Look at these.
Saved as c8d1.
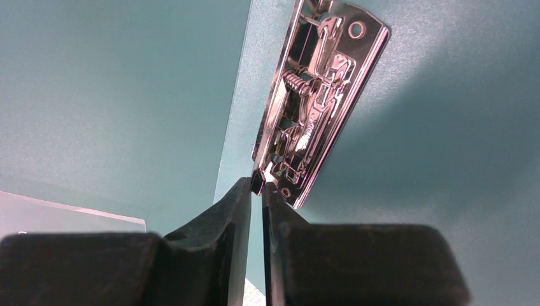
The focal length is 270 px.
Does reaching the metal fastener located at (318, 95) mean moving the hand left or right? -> right
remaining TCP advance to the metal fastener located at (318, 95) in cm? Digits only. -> 0.5
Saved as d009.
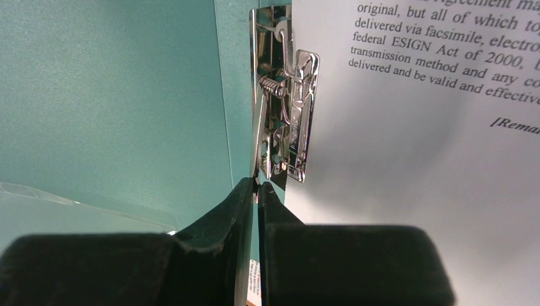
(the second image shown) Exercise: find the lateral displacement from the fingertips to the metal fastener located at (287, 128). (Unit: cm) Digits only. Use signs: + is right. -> 1.5
